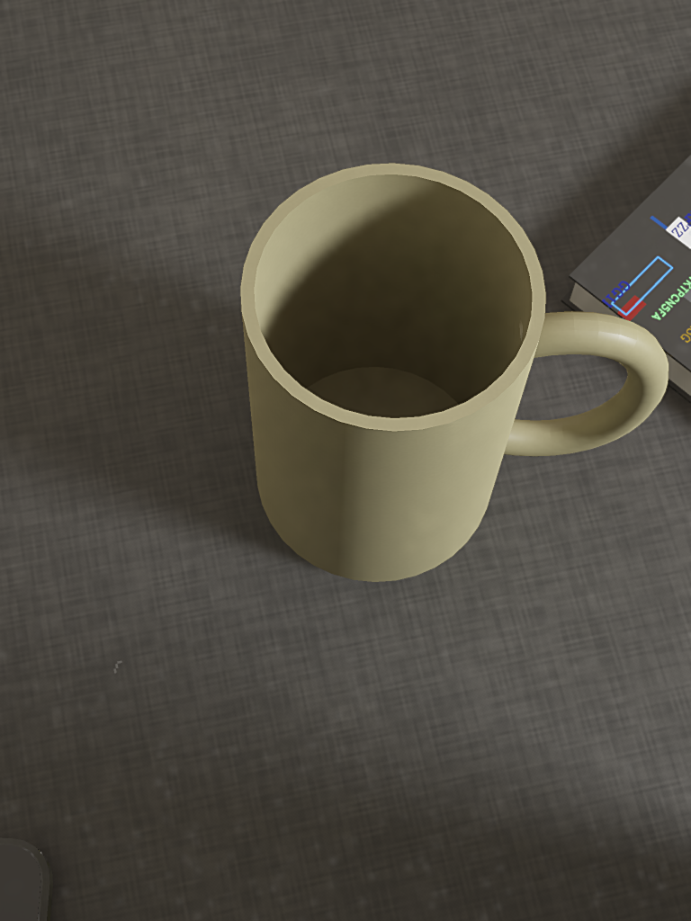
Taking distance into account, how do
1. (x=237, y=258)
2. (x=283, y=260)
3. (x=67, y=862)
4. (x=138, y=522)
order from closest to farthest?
(x=283, y=260), (x=67, y=862), (x=138, y=522), (x=237, y=258)

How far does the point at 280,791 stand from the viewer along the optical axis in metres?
0.378

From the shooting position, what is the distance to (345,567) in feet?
1.291

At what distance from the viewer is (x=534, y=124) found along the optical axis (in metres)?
0.462

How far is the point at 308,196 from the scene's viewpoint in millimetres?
329

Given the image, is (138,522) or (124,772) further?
(138,522)

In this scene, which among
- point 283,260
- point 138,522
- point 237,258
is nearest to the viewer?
point 283,260

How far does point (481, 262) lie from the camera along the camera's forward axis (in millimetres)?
348

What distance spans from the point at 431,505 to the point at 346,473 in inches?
1.16

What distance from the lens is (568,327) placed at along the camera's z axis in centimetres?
33.2

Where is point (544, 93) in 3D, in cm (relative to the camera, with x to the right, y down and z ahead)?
(6.4, -11.8, 46.7)

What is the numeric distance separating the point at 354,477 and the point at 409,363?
91mm

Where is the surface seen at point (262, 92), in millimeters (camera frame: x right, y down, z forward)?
(-27, -118, 464)

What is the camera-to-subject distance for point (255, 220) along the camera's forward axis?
446mm

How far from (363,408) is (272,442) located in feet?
0.243

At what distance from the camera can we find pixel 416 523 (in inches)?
14.23

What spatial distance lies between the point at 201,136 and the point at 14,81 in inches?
2.51

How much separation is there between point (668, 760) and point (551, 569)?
0.197 ft

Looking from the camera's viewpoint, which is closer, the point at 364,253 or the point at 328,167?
the point at 364,253

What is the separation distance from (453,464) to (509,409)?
1.8 centimetres

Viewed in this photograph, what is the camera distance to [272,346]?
370 mm

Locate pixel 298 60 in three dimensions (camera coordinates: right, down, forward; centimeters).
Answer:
(-1.5, -13.0, 47.0)

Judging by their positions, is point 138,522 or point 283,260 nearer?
point 283,260
